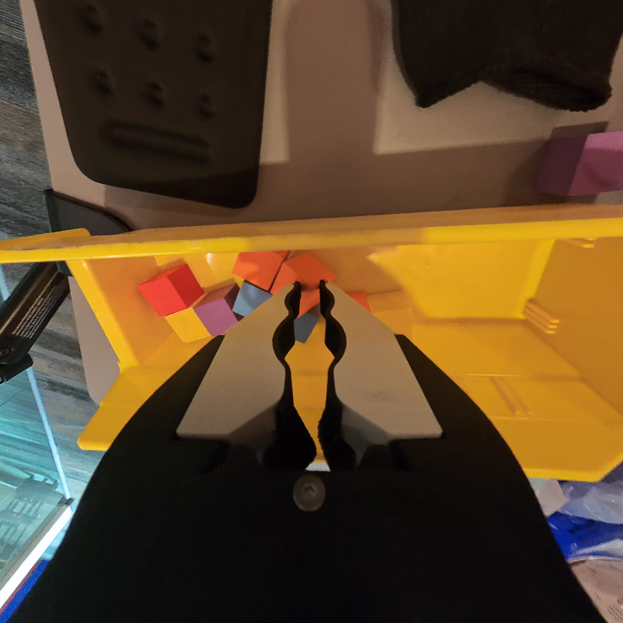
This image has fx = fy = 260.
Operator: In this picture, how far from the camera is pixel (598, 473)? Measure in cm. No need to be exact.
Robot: I'd estimate 10 centimetres.
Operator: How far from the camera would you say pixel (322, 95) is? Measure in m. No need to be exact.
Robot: I'd say 0.14 metres.
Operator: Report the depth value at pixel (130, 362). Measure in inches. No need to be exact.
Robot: I'd estimate 7 inches.
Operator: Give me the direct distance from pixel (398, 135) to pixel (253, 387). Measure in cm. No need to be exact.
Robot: ~15 centimetres
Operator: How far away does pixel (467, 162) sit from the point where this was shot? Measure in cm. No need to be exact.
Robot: It's about 14 centimetres away.
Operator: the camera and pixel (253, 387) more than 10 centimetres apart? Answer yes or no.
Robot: no
